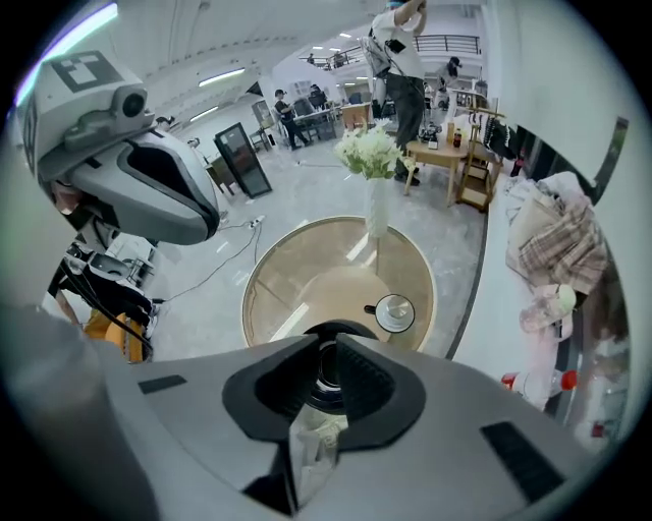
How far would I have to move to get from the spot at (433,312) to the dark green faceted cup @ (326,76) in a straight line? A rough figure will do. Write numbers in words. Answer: Not in view.
What is the depth value of the cup? A rough figure will do. Write numbers in words. Answer: Two hundred eighty-nine millimetres.
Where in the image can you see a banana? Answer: Not found.
